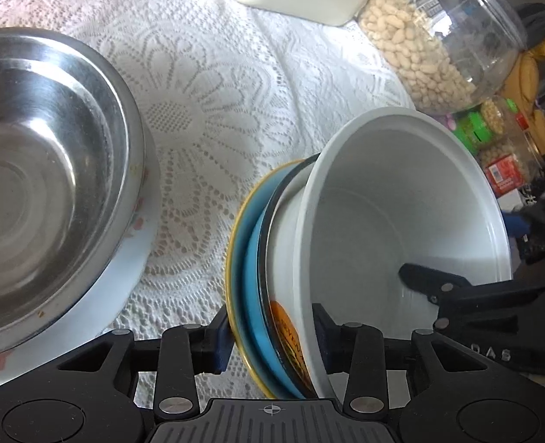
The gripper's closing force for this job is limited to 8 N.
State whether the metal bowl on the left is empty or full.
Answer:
Empty
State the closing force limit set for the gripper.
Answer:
The gripper's closing force is limited to 8 N.
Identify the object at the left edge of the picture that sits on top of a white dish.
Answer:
It is a shiny metal bowl.
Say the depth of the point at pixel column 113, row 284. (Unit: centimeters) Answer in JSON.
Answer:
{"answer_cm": 12.1}
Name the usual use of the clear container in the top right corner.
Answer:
Storing food such as nuts
